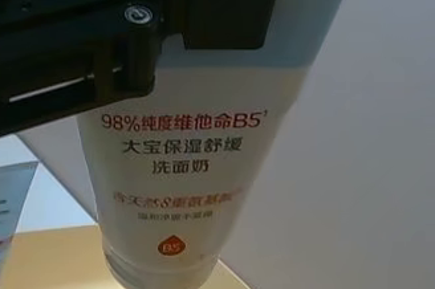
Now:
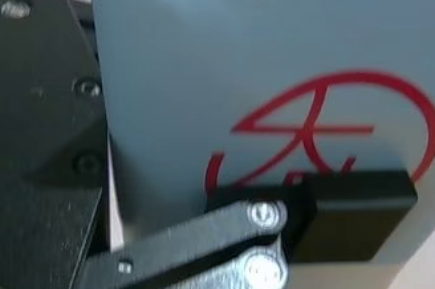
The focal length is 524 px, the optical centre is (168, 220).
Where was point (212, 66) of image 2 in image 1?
out of view
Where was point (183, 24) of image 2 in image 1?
out of view
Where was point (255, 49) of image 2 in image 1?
out of view
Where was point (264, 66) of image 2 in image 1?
out of view
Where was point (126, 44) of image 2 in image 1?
out of view
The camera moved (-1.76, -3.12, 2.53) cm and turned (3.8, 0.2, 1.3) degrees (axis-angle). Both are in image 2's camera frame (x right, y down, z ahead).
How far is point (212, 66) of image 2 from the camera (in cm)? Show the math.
Match in image 1: out of view, so can't triangulate
Depth by eye: about 7.2 cm
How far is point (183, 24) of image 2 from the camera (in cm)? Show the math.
Match in image 1: out of view, so can't triangulate
Depth by eye: about 6.8 cm
